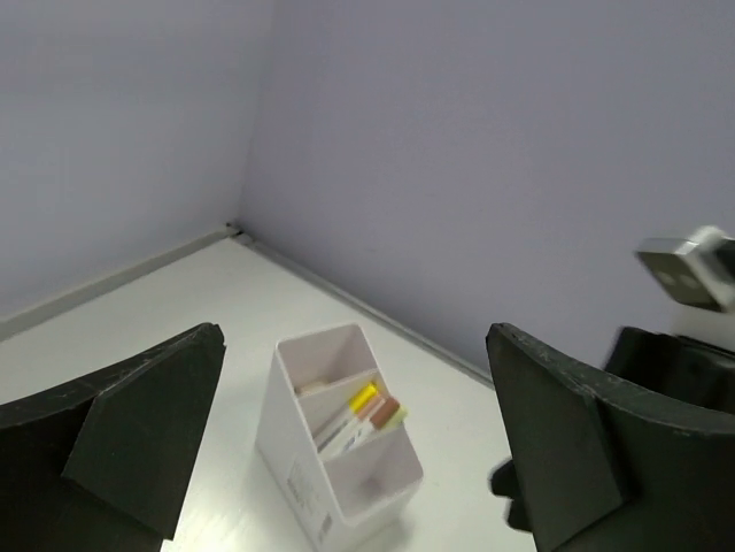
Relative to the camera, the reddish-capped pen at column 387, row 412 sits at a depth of 40.5 cm.
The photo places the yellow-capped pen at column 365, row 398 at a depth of 42.4 cm.
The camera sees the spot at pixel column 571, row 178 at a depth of 55.2 cm.
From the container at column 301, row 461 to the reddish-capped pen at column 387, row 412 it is 8.6 cm.
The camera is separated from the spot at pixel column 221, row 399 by 48.5 cm.
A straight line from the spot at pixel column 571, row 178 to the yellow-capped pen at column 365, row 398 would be 36.9 cm long.
